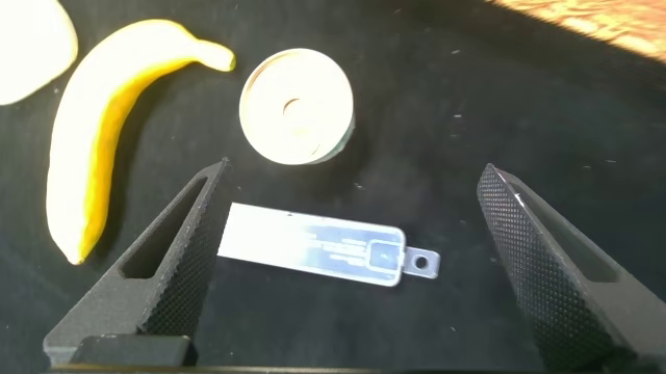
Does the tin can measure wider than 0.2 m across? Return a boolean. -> False
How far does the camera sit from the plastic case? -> I'd estimate 0.212 m.
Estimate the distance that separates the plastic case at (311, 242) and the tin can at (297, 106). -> Estimated: 0.083 m.
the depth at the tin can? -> The tin can sits about 0.193 m away.
